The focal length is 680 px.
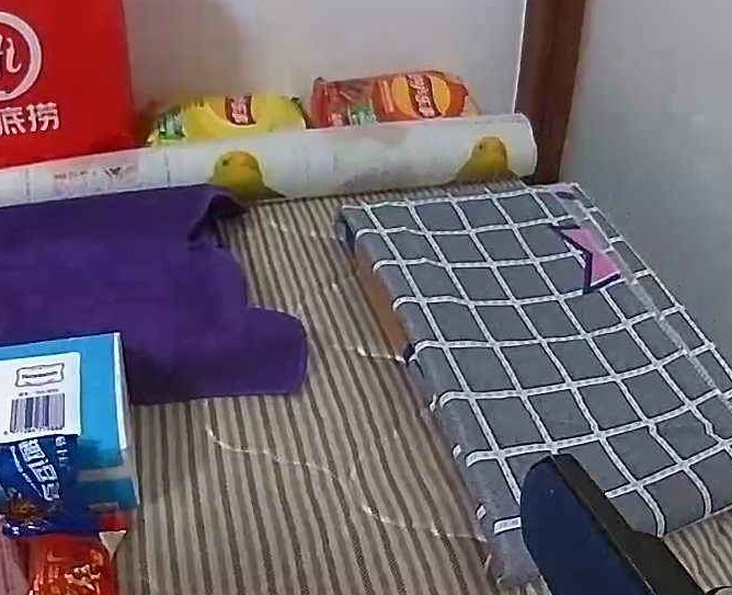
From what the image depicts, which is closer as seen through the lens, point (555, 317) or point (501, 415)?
point (501, 415)

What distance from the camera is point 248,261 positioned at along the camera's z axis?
544 mm

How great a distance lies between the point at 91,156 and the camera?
54.2 centimetres

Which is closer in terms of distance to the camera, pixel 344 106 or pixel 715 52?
pixel 715 52

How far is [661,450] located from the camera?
0.383 meters

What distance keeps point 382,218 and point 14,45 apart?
0.346 metres

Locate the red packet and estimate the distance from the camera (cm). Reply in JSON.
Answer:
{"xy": [70, 585], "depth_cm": 27.6}

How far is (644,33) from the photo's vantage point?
24.16 inches

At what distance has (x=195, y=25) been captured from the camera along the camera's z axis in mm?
647

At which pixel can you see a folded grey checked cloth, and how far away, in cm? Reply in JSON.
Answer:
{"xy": [563, 350], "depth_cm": 44.8}

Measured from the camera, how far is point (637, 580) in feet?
0.262

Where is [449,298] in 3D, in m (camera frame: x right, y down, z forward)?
(0.058, 0.001, 0.461)

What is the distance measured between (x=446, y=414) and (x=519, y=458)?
0.164ft

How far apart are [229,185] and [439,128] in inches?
8.27

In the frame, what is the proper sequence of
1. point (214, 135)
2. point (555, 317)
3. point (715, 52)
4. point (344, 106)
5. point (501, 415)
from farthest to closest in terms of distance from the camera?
1. point (344, 106)
2. point (214, 135)
3. point (715, 52)
4. point (555, 317)
5. point (501, 415)

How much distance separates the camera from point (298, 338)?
434 mm

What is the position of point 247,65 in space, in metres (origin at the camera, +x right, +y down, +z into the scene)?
(-0.123, -0.251, 0.691)

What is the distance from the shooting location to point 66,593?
273 millimetres

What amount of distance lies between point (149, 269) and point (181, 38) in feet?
0.942
